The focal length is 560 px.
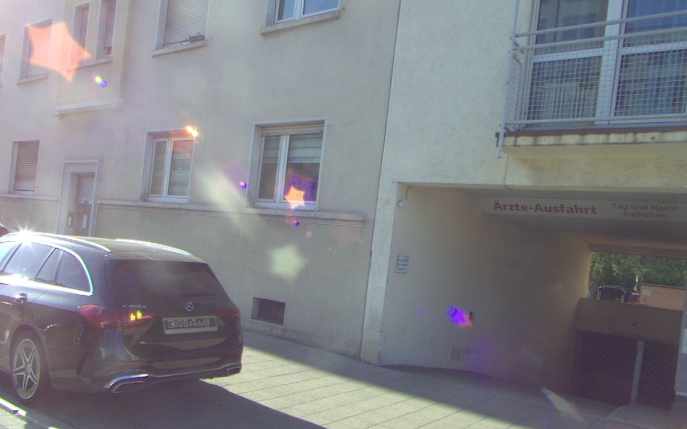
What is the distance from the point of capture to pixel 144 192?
39.6 ft

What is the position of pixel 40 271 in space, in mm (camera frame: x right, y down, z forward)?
(-2751, 506, 5082)

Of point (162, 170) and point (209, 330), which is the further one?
point (162, 170)

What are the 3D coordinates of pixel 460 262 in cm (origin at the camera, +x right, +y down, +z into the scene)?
(209, 82, 987)

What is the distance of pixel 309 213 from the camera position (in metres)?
9.00

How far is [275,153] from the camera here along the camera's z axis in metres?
9.96

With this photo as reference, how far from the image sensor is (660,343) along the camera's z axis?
15.4m

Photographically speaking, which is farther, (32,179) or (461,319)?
(32,179)

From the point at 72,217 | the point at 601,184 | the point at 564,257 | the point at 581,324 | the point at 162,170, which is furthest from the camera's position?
the point at 581,324

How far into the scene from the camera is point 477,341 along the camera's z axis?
34.9ft

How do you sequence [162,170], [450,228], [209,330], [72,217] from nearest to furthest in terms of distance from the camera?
[209,330], [450,228], [162,170], [72,217]

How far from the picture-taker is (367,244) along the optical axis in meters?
8.27

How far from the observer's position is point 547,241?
13.6 m

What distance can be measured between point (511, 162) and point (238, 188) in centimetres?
503

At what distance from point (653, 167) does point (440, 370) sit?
454 centimetres

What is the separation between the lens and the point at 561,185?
6.81 meters

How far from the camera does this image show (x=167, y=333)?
15.5 feet

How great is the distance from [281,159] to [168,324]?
17.8 ft

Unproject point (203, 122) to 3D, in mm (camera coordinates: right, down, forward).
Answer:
(-2691, -1698, 10980)

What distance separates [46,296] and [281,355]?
3.58 m

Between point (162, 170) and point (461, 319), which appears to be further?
point (162, 170)

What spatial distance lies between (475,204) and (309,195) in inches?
128

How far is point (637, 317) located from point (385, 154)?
1119cm
